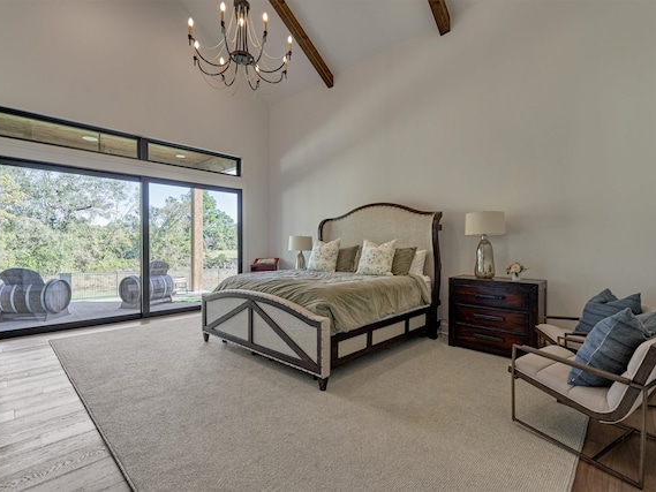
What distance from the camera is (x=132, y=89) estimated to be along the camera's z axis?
5151 mm

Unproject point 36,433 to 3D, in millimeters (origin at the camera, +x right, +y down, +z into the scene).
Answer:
(-1841, 1188, 2137)

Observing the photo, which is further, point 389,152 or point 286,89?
point 286,89

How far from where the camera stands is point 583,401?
1.79 metres

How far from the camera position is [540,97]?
12.2 feet

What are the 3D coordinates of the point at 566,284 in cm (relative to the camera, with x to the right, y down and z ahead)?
(260, 41, 354)

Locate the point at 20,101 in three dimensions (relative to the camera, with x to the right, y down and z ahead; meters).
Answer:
(-3.86, -1.81, 4.25)

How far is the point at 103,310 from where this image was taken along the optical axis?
5.04 m

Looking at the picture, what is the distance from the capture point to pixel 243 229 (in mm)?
6620

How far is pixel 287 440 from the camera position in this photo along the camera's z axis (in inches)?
79.1

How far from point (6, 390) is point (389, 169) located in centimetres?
483

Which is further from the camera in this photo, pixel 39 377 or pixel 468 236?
pixel 468 236

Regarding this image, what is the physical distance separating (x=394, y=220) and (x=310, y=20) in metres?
3.40

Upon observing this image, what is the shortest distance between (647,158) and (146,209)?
6386 millimetres

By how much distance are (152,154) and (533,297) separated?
5.74 metres

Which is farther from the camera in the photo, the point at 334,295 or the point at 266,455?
the point at 334,295

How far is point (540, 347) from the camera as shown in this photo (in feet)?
10.7

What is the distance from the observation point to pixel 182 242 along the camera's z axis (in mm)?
5832

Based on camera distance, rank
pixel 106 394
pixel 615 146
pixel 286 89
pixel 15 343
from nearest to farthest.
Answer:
pixel 106 394 → pixel 615 146 → pixel 15 343 → pixel 286 89

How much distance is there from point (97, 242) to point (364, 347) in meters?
4.27

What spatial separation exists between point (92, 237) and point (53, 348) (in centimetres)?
172

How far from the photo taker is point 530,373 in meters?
2.06

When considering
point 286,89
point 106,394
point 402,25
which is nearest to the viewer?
point 106,394
